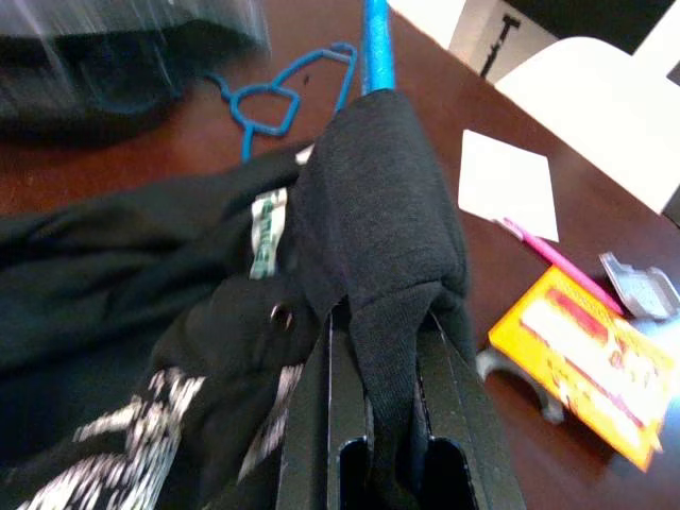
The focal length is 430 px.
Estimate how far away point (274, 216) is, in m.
0.266
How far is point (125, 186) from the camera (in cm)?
30.2
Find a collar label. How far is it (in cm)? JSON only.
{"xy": [262, 233], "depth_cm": 26.1}
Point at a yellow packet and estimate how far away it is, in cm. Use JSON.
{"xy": [589, 361], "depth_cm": 27.9}
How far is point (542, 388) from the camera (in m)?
0.264
